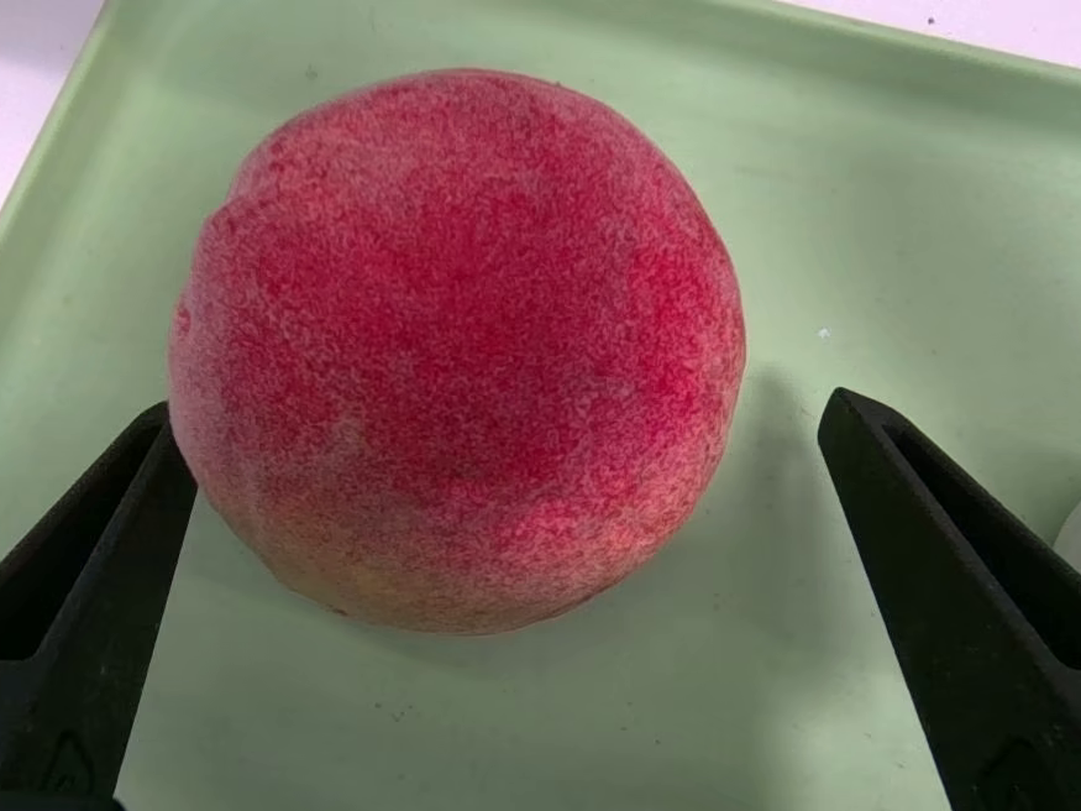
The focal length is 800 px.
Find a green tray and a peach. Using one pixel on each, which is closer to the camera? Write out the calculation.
Green tray: pixel (882, 186), depth ≈ 15.1 cm
Peach: pixel (455, 345), depth ≈ 7.4 cm
Depths: 7.4 < 15.1
Closer: peach
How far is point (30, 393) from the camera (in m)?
0.152
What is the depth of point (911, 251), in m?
0.147
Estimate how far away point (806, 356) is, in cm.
14.4
